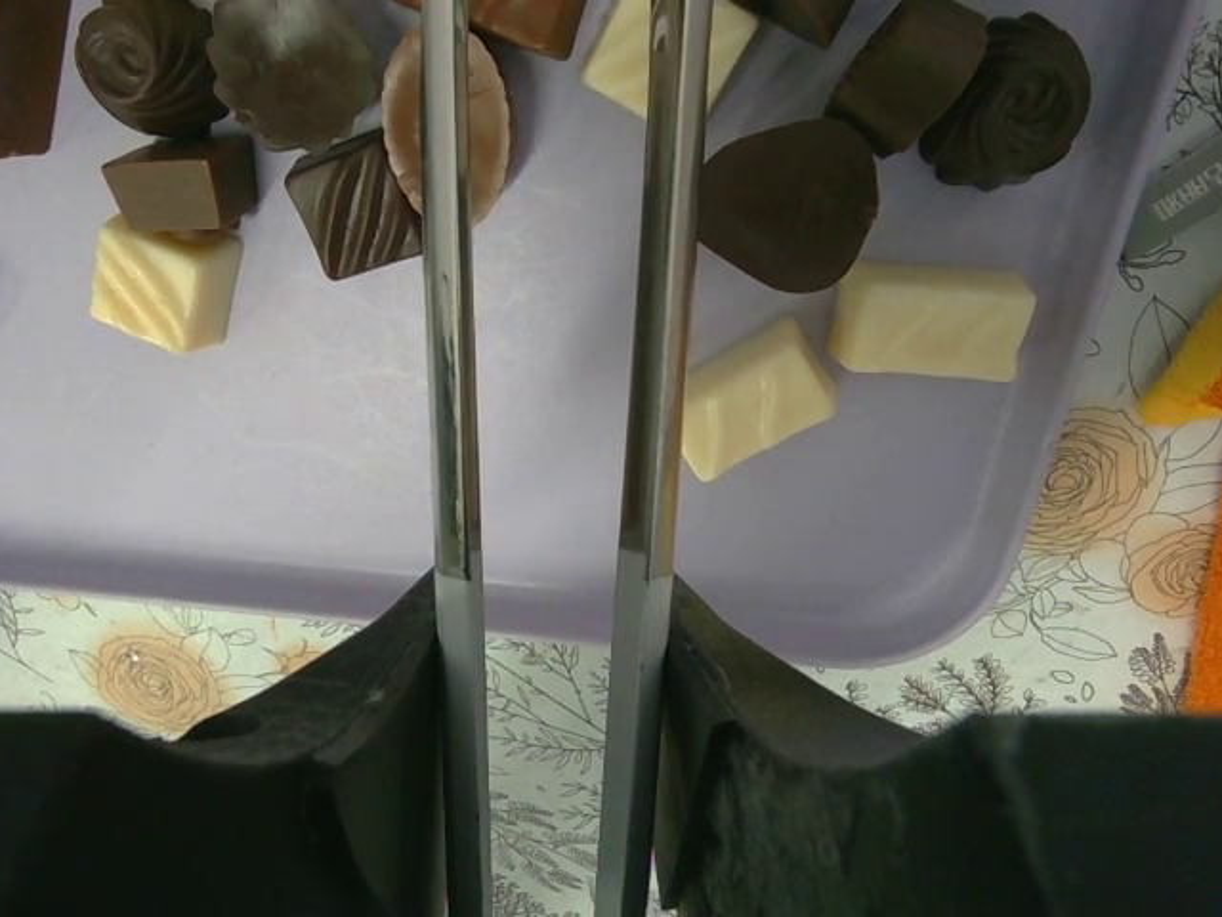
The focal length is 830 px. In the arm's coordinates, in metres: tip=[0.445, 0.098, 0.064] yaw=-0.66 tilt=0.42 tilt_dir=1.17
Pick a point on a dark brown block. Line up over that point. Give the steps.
Dark brown block: pixel (182, 182)
Going straight down, the gripper lands at: (581, 438)
Error right in the picture ≈ -0.078 m
Error up in the picture ≈ 0.061 m
Picture right, in the arm's axes = (cos(yaw), sin(yaw)) = (cos(-0.66), sin(-0.66)) = (0.790, -0.613)
Picture up, in the arm's axes = (-sin(yaw), cos(yaw)) = (0.613, 0.790)
Move = error right · picture right + error up · picture up = -0.078 · (0.790, -0.613) + 0.061 · (0.613, 0.790) = (-0.024, 0.096) m
New position = tip + move = (0.445, 0.098) + (-0.024, 0.096) = (0.421, 0.194) m
Length of the move = √((-0.024)² + 0.096²) = 0.099 m
Lined up to begin with (within 0.02 m)? 0.099 ≥ 0.02, so no
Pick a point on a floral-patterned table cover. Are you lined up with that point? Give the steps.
Floral-patterned table cover: pixel (1075, 648)
Going straight down, the gripper lands at: (581, 438)
Error right in the picture ≈ 0.129 m
Error up in the picture ≈ -0.057 m
Picture right, in the arm's axes = (cos(yaw), sin(yaw)) = (cos(-0.66), sin(-0.66)) = (0.790, -0.613)
Picture up, in the arm's axes = (-sin(yaw), cos(yaw)) = (0.613, 0.790)
Move = error right · picture right + error up · picture up = 0.129 · (0.790, -0.613) + (-0.057) · (0.613, 0.790) = (0.067, -0.124) m
New position = tip + move = (0.445, 0.098) + (0.067, -0.124) = (0.512, -0.026) m
Length of the move = √(0.067² + (-0.124)²) = 0.141 m
Lined up (within 0.02 m)? 0.141 ≥ 0.02, so no
